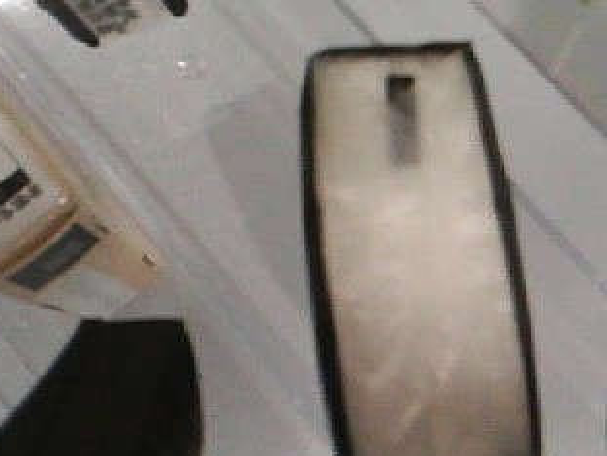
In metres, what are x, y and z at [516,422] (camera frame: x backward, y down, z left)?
(-0.111, 0.022, -0.025)

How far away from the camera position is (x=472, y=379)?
4.45 inches

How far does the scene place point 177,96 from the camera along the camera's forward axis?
27.6cm

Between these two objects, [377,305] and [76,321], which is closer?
[377,305]

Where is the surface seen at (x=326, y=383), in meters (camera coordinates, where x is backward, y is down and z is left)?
(-0.116, 0.018, -0.003)

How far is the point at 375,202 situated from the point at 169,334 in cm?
2.9

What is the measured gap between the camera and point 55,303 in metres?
0.22

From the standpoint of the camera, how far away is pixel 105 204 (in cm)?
21.0

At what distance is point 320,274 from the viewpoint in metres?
0.12

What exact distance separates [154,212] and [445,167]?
16.4cm

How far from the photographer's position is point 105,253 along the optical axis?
21.5 cm

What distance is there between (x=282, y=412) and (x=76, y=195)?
0.333 feet

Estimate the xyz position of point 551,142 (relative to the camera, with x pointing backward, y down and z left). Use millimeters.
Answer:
(-273, -25, -72)

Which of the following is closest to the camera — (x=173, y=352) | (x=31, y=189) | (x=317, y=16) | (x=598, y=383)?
(x=173, y=352)

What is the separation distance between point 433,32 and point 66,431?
0.681 feet

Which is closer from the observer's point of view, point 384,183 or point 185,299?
point 384,183

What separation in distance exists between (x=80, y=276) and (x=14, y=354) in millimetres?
65

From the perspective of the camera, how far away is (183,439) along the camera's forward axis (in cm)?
11.2

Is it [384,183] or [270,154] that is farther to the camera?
[270,154]

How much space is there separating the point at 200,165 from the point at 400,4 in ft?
0.25

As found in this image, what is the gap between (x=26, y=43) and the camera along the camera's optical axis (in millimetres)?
279

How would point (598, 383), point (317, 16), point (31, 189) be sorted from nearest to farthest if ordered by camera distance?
1. point (31, 189)
2. point (598, 383)
3. point (317, 16)

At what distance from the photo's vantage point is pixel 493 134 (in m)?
0.12
